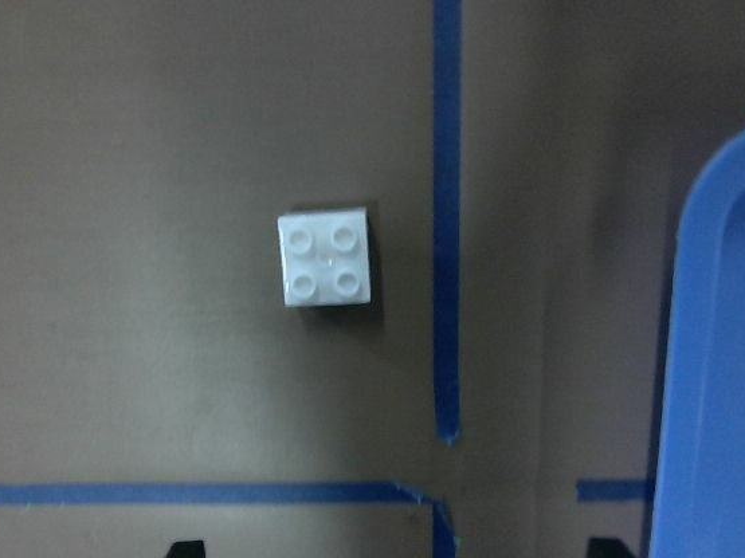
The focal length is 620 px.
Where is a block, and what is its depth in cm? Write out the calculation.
Pixel: (322, 244)
Opposite edges: (321, 211), (328, 304)
Size in the image = √((328 − 321)² + (304 − 211)²) = 93 px
Actual size ≈ 3.5 cm
Depth = focal length × actual size ÷ size in the image = 620 × 3.5 ÷ 93 = 23.3 cm
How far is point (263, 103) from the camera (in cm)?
23.3
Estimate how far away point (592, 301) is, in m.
0.240
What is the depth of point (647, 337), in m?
0.241
